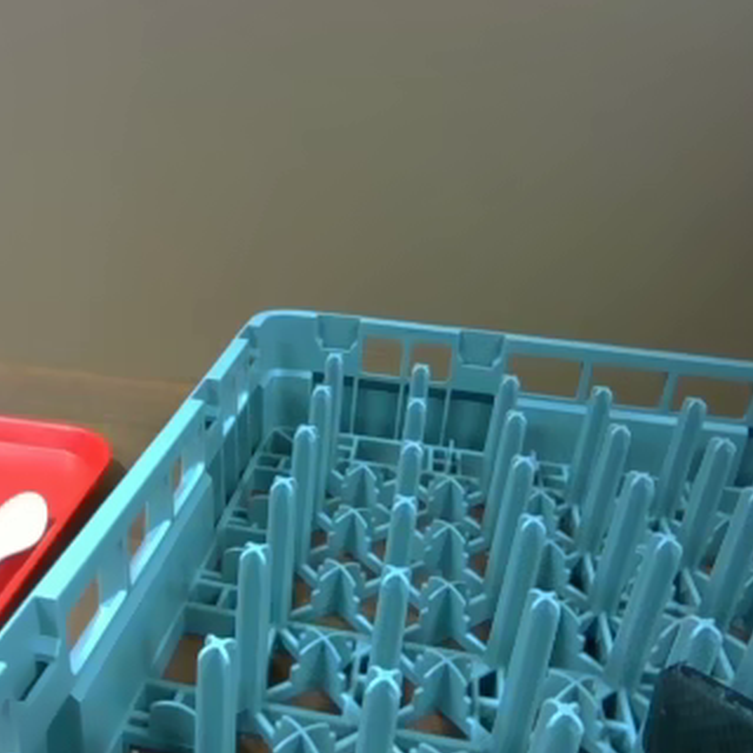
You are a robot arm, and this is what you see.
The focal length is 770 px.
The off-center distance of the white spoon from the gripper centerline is 15.3 centimeters to the left.
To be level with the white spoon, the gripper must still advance 28.8 centimeters.
